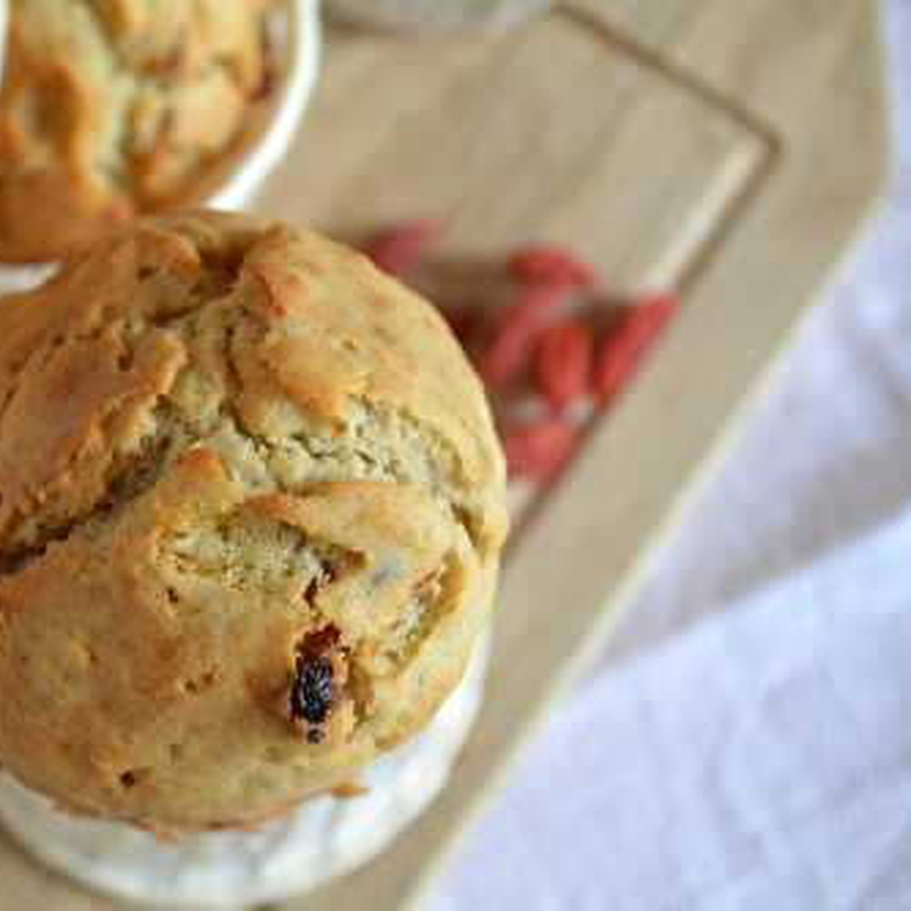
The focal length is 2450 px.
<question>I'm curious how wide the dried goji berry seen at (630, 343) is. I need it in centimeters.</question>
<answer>about 0.6 cm</answer>
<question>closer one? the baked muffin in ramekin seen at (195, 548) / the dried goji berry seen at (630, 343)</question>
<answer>the baked muffin in ramekin</answer>
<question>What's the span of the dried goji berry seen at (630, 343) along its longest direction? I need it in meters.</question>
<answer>about 0.018 m</answer>
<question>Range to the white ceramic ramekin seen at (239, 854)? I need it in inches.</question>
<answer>about 12.7 in</answer>
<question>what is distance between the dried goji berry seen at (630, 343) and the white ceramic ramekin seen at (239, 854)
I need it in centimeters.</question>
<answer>about 10.4 cm</answer>
